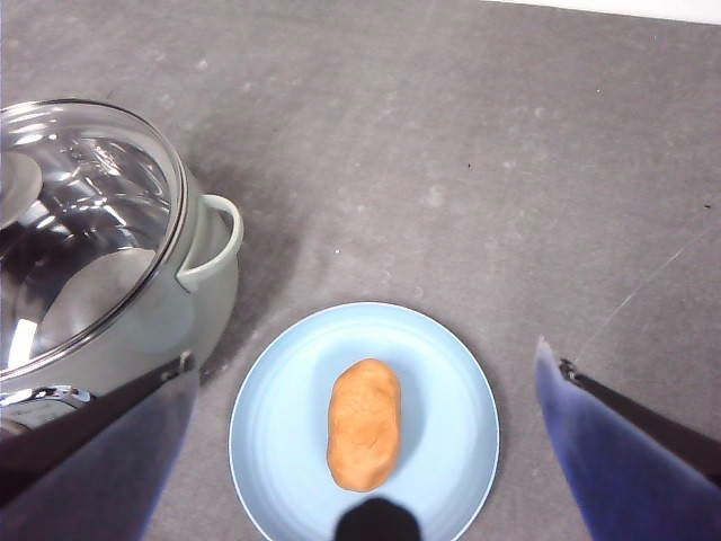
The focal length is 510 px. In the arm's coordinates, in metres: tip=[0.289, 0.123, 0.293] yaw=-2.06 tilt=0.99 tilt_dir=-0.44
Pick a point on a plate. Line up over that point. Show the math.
Plate: at (442, 478)
Where the gripper would land: (389, 530)
Gap right in the picture ≈ 0.038 m
Gap up in the picture ≈ 0.034 m
Picture right, in the arm's axes = (cos(yaw), sin(yaw)) = (cos(-2.06), sin(-2.06)) = (-0.470, -0.883)
Picture up, in the arm's axes = (-sin(yaw), cos(yaw)) = (0.883, -0.470)
Move = gap right × picture right + gap up × picture up = 0.038 × (-0.470, -0.883) + 0.034 × (0.883, -0.470) = (0.012, -0.050) m
Goal = tip + move = (0.289, 0.123) + (0.012, -0.050) = (0.301, 0.073) m
Length of the move = √(0.012² + (-0.050)²) = 0.051 m
Lined up to begin with (within 0.02 m)? 0.051 ≥ 0.02, so no
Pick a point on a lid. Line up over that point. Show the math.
Lid: at (91, 180)
Where the gripper would land: (389, 530)
Gap right in the picture ≈ -0.245 m
Gap up in the picture ≈ 0.249 m
Picture right, in the arm's axes = (cos(yaw), sin(yaw)) = (cos(-2.06), sin(-2.06)) = (-0.470, -0.883)
Picture up, in the arm's axes = (-sin(yaw), cos(yaw)) = (0.883, -0.470)
Move = gap right × picture right + gap up × picture up = -0.245 × (-0.470, -0.883) + 0.249 × (0.883, -0.470) = (0.335, 0.099) m
Goal = tip + move = (0.289, 0.123) + (0.335, 0.099) = (0.624, 0.222) m
Length of the move = √(0.335² + 0.099²) = 0.349 m
Lined up to begin with (within 0.02 m)? 0.349 ≥ 0.02, so no
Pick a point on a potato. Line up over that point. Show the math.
Potato: at (364, 411)
Where the gripper would land: (389, 530)
Gap right in the picture ≈ -0.015 m
Gap up in the picture ≈ 0.064 m
Picture right, in the arm's axes = (cos(yaw), sin(yaw)) = (cos(-2.06), sin(-2.06)) = (-0.470, -0.883)
Picture up, in the arm's axes = (-sin(yaw), cos(yaw)) = (0.883, -0.470)
Move = gap right × picture right + gap up × picture up = -0.015 × (-0.470, -0.883) + 0.064 × (0.883, -0.470) = (0.064, -0.017) m
Goal = tip + move = (0.289, 0.123) + (0.064, -0.017) = (0.353, 0.106) m
Length of the move = √(0.064² + (-0.017)²) = 0.066 m
Lined up to begin with (within 0.02 m)? 0.066 ≥ 0.02, so no
